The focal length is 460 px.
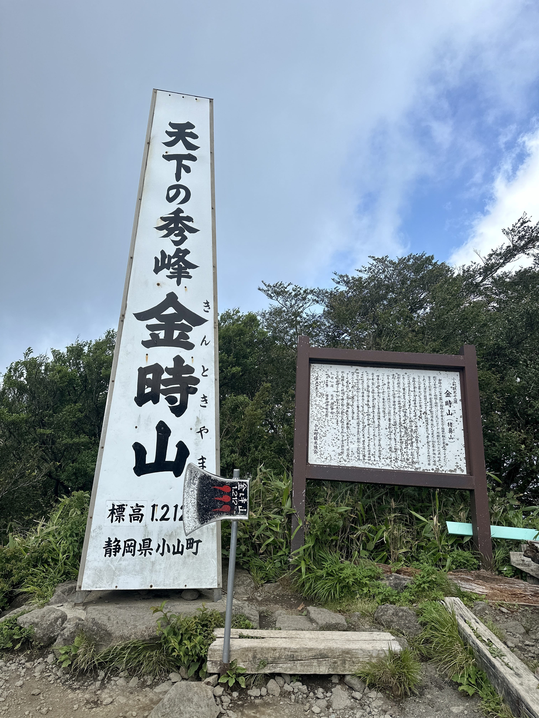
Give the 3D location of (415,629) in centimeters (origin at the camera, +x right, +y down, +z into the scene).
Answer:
(121, 224, 381)

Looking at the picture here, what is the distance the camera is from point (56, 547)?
5.21 meters

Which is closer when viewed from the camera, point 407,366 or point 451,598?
point 451,598

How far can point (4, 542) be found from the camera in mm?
9594

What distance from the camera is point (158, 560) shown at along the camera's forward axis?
4469 millimetres

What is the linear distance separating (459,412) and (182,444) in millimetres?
3326

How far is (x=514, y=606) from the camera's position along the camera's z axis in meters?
4.13

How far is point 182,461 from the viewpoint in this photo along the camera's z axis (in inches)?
190

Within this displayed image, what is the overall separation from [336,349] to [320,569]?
8.51ft

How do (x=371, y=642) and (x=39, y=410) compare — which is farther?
(x=39, y=410)

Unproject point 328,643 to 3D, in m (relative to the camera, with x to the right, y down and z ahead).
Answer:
(0.44, 2.12, 3.42)

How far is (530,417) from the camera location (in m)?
9.90

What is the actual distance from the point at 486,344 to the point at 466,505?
6.71m

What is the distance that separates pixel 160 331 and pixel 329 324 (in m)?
12.0

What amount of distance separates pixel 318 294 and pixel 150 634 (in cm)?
1545

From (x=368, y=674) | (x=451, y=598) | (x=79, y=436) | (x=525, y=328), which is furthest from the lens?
(x=79, y=436)

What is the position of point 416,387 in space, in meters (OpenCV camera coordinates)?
(1.83, 0.35, 5.71)

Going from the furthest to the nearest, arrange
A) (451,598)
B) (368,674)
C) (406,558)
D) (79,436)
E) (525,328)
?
(79,436) → (525,328) → (406,558) → (451,598) → (368,674)

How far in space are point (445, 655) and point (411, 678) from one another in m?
0.40

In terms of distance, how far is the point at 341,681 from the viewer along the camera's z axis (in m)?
3.38

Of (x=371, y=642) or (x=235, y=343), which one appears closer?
(x=371, y=642)

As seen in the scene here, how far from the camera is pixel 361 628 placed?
390 centimetres

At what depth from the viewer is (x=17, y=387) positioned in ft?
49.8
